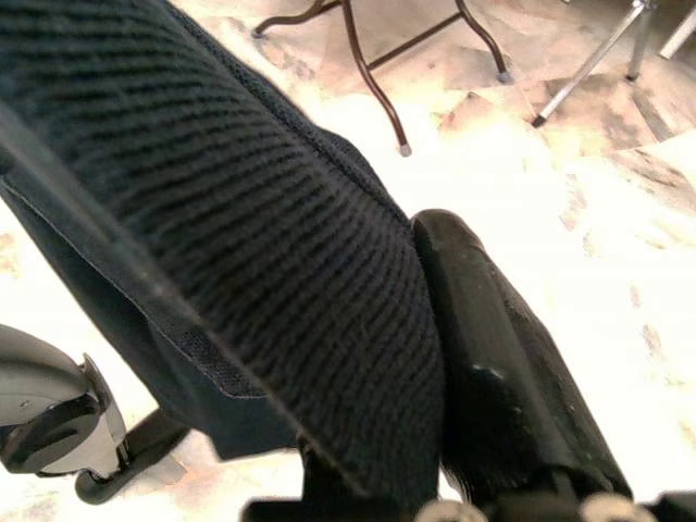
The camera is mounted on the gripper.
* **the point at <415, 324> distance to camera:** 6.3 cm
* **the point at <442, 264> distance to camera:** 6.9 cm
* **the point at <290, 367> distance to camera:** 6.6 cm
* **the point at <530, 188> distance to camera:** 107.1 cm
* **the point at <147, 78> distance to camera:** 6.1 cm
